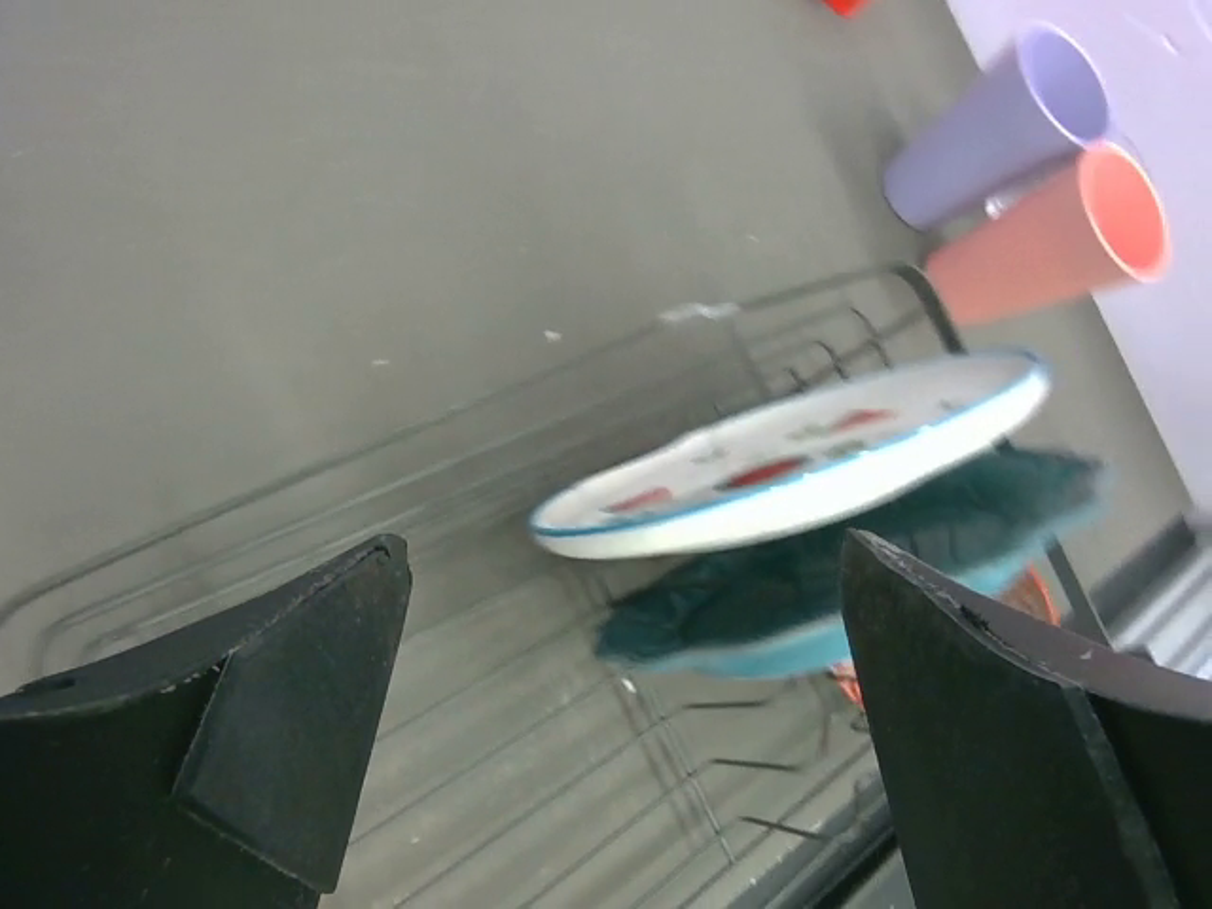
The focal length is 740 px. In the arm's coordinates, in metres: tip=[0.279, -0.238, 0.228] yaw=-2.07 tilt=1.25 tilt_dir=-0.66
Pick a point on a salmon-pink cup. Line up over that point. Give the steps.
Salmon-pink cup: pixel (1087, 231)
Going straight down, the gripper lands at: (416, 638)
Gap right in the image ≈ 0.342 m
Gap up in the image ≈ 0.238 m
Image right, in the arm's axes = (cos(yaw), sin(yaw)) = (cos(-2.07), sin(-2.07)) = (-0.479, -0.878)
Image up, in the arm's axes = (-sin(yaw), cos(yaw)) = (0.878, -0.479)
Move = gap right × image right + gap up × image up = 0.342 × (-0.479, -0.878) + 0.238 × (0.878, -0.479) = (0.045, -0.414) m
Target = tip + move = (0.279, -0.238) + (0.045, -0.414) = (0.324, -0.652) m
Distance to move = √(0.045² + (-0.414)²) = 0.416 m
Lined up before moving (within 0.02 m)? 0.416 ≥ 0.02, so no
